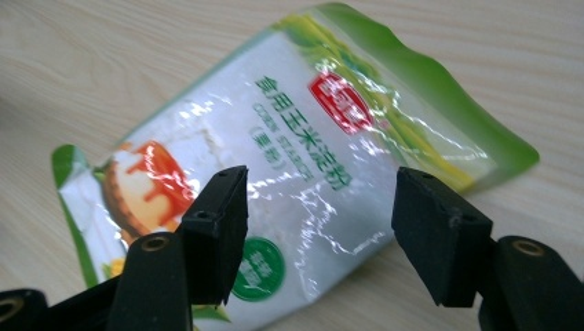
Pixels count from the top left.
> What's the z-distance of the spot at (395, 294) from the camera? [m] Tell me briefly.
Roughly 0.138 m from the viewpoint.
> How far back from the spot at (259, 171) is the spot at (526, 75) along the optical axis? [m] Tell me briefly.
Depth difference is 0.022 m.
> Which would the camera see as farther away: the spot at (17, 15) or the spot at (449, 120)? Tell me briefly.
It would be the spot at (17, 15).
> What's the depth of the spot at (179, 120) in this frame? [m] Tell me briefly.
It's roughly 0.146 m from the lens.
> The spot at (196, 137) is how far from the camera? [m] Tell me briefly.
About 0.142 m.
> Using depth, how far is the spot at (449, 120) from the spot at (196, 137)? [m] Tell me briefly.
Somewhere around 0.128 m.
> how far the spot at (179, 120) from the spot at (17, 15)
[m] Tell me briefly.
Around 0.281 m.
